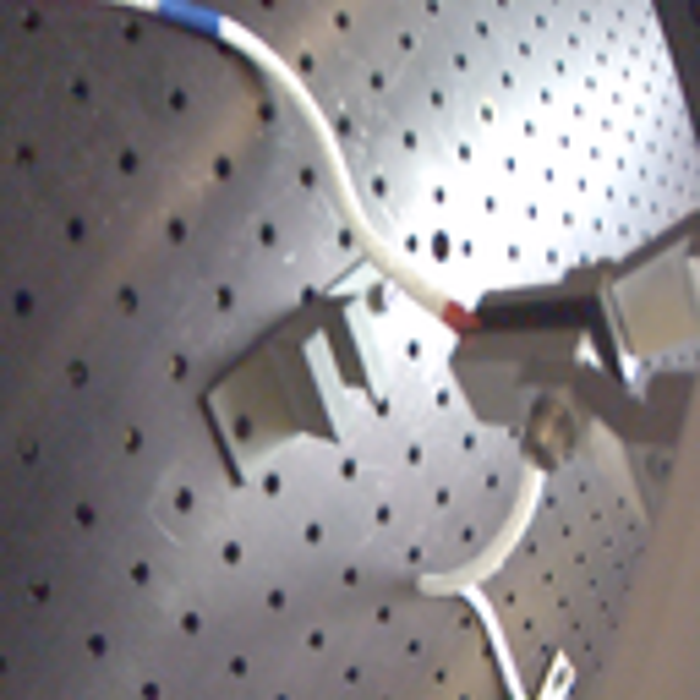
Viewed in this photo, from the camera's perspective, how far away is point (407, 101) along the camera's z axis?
241mm

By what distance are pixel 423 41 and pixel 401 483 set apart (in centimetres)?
15.0

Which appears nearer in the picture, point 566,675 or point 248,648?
point 248,648

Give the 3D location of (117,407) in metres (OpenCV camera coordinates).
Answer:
(-0.077, 0.013, 0.176)

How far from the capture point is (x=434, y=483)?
25.7cm

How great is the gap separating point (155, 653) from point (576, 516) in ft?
0.824

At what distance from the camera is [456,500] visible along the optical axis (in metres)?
0.266

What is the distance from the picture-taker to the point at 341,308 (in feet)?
0.638

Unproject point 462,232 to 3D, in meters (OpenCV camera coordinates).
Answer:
(0.050, -0.043, 0.262)

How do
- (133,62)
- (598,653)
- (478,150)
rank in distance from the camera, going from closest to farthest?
(133,62)
(478,150)
(598,653)

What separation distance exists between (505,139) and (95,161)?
7.79 inches

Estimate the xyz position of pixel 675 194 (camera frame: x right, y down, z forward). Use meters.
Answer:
(0.254, -0.096, 0.403)

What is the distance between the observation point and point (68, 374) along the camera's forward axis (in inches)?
6.54

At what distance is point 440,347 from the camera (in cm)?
25.7

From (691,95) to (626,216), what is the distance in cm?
50.1

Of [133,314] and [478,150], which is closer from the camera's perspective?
[133,314]

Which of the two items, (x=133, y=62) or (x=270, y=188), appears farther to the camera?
(x=270, y=188)

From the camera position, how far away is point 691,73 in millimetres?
683

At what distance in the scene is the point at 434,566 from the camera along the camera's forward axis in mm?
260

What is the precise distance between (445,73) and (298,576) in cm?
18.0

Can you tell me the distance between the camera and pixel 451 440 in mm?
262

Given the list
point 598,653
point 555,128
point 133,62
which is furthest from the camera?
point 598,653

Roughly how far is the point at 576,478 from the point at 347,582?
165mm
